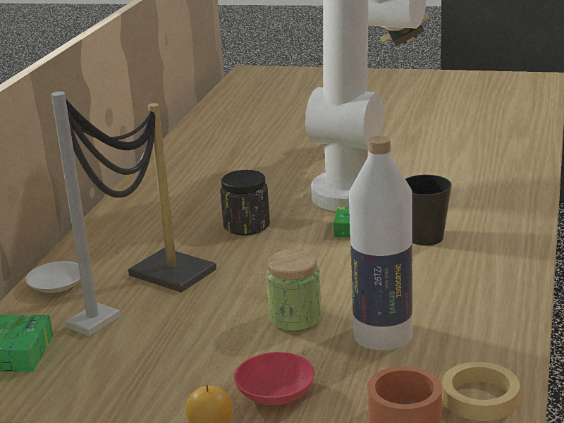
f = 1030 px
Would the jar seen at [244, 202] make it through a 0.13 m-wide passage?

yes

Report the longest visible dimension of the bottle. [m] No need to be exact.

It's about 0.3 m long.

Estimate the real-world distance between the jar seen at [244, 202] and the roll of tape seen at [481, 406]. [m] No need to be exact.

About 0.7 m.

